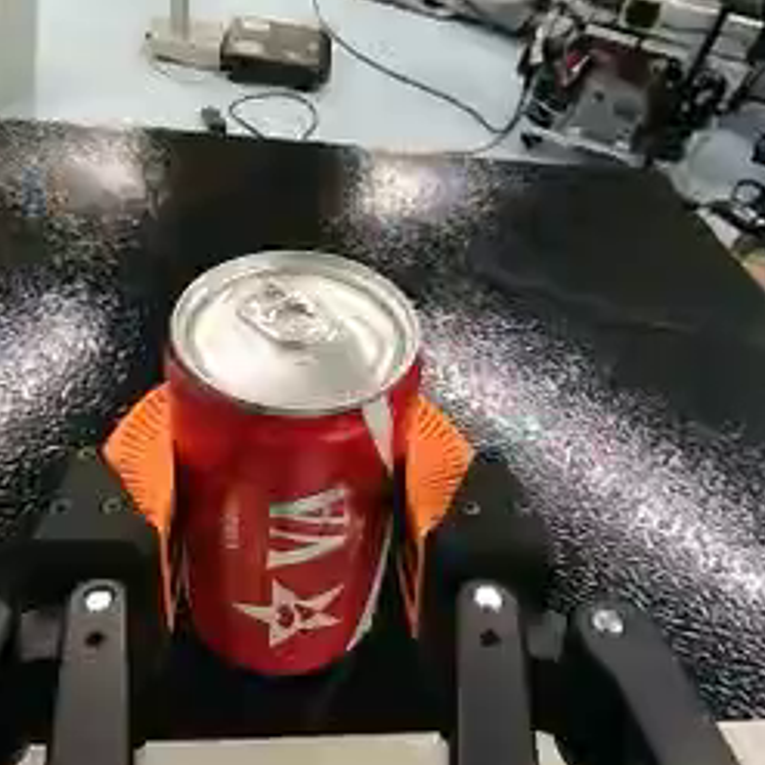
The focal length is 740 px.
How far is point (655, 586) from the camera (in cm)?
25.6
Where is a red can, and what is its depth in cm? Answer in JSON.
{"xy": [292, 357], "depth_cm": 16.6}
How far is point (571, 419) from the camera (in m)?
0.313
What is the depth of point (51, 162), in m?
0.410
